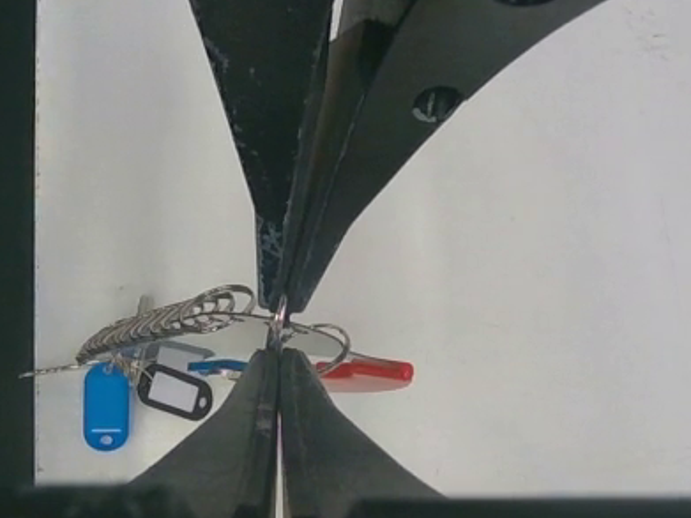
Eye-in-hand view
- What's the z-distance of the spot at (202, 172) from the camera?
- Depth: 15.5 inches.
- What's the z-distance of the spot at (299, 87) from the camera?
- Depth: 4.6 inches.
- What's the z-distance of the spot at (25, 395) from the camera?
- Depth: 12.8 inches.
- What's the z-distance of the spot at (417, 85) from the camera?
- Depth: 4.6 inches.
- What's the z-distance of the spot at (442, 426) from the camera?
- Depth: 16.5 inches.
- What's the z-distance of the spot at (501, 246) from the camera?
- Depth: 18.5 inches.
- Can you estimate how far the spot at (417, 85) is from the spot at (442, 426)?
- It comes to 13.1 inches.
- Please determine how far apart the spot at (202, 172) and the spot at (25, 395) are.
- Close to 6.1 inches.
